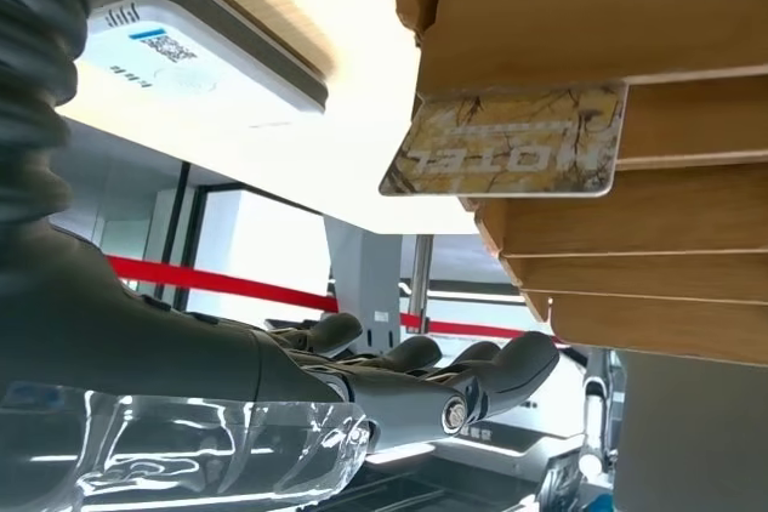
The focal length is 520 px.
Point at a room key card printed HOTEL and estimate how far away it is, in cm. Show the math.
Location: (507, 144)
Edge pixels: (403, 142), (619, 139)
Size in the image = sqrt((619 - 403)^2 + (142 - 139)^2) = 216 px
Actual size: about 5.2 cm
Depth = focal length * actual size / size in the image = 520 * 5.2 / 216 = 12.5 cm
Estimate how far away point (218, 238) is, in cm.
369.2
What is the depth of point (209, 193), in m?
3.860
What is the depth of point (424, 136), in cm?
13.3
